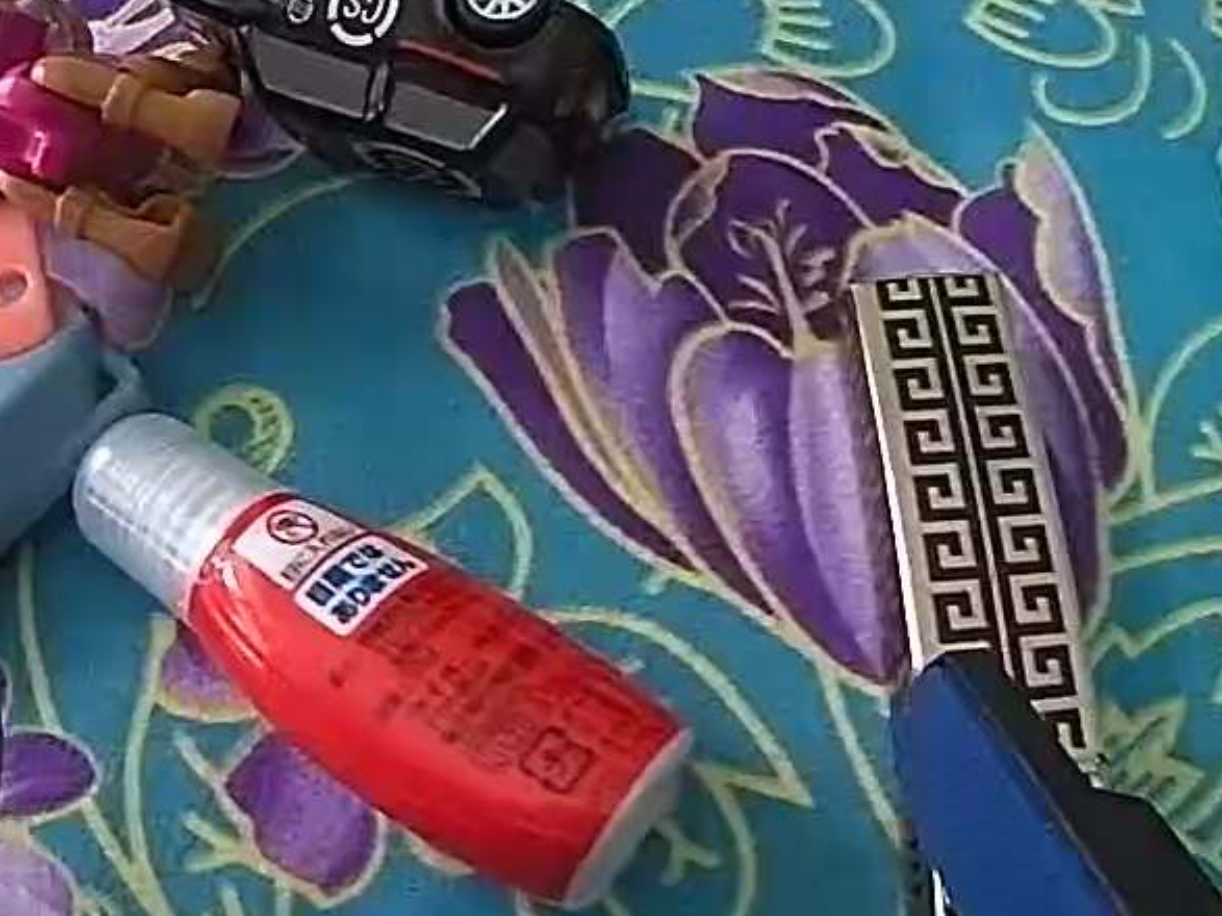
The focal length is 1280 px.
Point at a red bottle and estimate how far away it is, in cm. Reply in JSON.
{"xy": [450, 706], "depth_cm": 11.8}
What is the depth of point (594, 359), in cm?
16.3
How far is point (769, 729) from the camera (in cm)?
13.3
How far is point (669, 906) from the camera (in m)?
0.122
